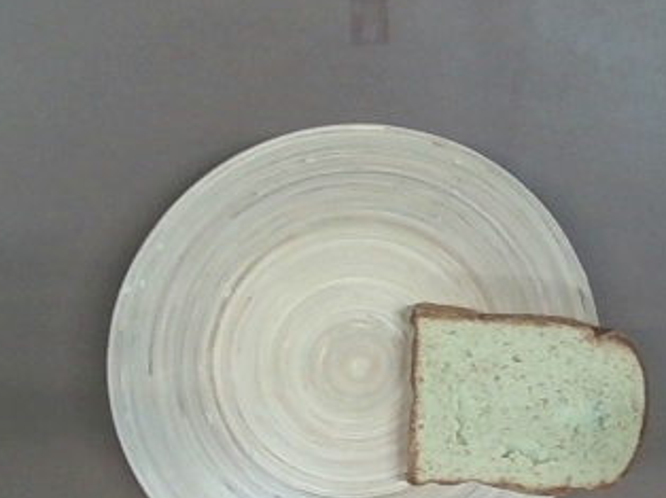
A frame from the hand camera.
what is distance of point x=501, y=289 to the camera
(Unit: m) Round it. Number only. 0.51
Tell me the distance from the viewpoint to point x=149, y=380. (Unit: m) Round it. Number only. 0.49
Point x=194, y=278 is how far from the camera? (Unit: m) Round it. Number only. 0.49
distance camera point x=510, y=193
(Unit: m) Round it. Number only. 0.49
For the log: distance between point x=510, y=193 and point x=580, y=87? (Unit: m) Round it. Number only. 0.09
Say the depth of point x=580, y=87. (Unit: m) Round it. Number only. 0.52
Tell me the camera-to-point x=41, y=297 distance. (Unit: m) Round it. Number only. 0.52
